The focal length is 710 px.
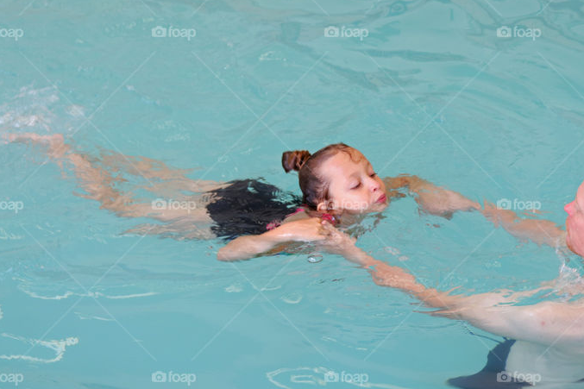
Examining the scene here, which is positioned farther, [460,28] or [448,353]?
[460,28]

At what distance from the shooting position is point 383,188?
380 cm

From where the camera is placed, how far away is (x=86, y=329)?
3.49m

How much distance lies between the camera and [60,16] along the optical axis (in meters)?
5.80

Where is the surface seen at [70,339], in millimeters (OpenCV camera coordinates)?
(-1065, 698, 3440)

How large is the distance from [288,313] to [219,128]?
5.47ft

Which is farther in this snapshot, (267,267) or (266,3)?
(266,3)

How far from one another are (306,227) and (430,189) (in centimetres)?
100

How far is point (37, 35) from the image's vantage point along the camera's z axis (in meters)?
5.56

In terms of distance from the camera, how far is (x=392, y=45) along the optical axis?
18.8ft

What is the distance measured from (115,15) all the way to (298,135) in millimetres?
2102

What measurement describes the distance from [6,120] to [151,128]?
2.93ft

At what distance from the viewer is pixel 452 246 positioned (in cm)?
383

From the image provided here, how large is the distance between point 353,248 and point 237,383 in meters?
0.83

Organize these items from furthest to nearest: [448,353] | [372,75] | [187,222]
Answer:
1. [372,75]
2. [187,222]
3. [448,353]

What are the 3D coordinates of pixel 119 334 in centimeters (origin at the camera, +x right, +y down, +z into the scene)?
(-84, 68, 347)

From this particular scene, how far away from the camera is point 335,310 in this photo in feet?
11.6

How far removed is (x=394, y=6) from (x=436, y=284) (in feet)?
11.2

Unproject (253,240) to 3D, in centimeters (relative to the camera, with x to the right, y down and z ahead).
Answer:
(-18, 22, 340)

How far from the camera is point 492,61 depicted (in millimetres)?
5460

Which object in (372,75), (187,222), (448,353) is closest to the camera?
(448,353)

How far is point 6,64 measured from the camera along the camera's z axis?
519cm
